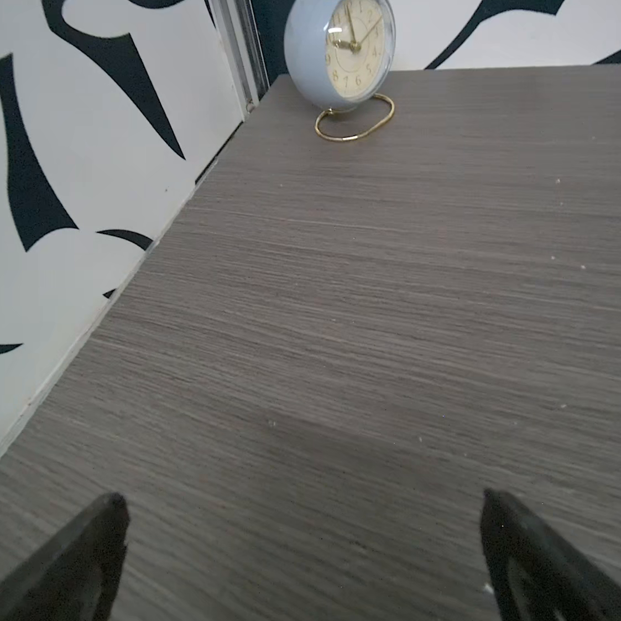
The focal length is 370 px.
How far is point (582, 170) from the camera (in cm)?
25.3
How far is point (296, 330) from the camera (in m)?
0.219
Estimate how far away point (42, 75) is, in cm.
26.2
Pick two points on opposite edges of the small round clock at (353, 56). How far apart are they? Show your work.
Real size ≈ 8.9 cm
Opposite edges: (285, 56), (392, 56)
Apparent size = 392 - 285 = 107 px
